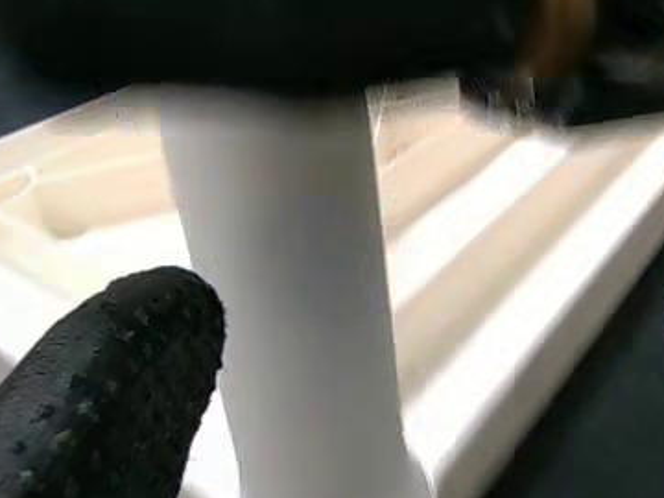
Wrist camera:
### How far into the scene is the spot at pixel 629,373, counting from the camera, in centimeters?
25.5 centimeters.

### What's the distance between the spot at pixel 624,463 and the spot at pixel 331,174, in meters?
0.160 meters.

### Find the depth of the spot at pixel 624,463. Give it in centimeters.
22.6 centimeters.

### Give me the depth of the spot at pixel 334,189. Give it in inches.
4.7 inches.

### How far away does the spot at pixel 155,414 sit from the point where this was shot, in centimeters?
7.9 centimeters.

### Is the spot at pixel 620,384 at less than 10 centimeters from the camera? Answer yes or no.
No.

